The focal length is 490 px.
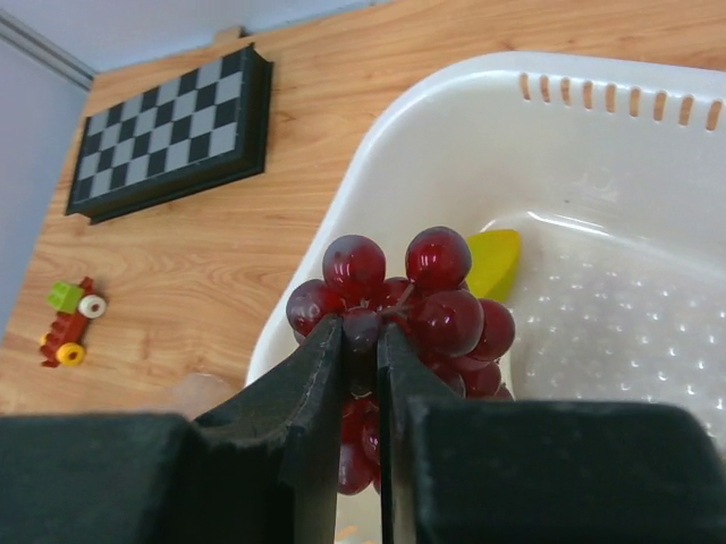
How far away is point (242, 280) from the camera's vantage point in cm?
52.6

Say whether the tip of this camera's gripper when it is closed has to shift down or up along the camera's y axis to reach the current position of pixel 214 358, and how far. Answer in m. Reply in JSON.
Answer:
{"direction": "down", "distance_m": 0.073}

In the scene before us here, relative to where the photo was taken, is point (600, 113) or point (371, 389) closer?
point (371, 389)

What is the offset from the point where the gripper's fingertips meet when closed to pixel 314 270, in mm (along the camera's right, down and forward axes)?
(-30, -18, 157)

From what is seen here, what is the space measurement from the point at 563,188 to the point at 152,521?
35.3cm

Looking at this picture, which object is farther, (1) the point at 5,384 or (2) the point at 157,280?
(1) the point at 5,384

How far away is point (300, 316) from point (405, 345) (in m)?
0.044

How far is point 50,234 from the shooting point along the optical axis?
2.455 ft

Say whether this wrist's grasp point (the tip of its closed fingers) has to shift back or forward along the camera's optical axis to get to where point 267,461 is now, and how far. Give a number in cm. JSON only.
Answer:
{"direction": "back", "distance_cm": 9.3}

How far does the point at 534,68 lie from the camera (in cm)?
25.8

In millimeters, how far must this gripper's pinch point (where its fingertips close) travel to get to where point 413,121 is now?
188

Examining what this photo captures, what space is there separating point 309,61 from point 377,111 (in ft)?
0.447

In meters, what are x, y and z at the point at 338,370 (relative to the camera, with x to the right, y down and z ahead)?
(-0.006, 0.025, 0.123)

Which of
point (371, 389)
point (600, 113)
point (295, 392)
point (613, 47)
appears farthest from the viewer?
point (613, 47)

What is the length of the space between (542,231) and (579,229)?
0.088 feet

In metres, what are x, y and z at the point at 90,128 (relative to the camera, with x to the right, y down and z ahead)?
(-0.390, -0.206, 0.705)

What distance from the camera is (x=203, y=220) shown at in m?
0.586

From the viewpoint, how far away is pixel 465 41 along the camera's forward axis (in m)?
0.473

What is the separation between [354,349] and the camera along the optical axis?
12.7cm

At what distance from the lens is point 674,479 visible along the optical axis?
0.099 feet

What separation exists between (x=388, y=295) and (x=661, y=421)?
0.115 meters

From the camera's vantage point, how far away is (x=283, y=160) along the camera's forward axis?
21.63 inches

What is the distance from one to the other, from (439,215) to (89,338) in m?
0.499

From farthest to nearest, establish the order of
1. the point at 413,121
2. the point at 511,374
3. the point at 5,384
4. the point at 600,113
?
the point at 5,384
the point at 511,374
the point at 413,121
the point at 600,113

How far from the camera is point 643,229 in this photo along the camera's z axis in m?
0.331

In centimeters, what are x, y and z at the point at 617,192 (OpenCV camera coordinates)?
(16.7, -5.2, 31.1)

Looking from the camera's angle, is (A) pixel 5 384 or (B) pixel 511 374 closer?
(B) pixel 511 374
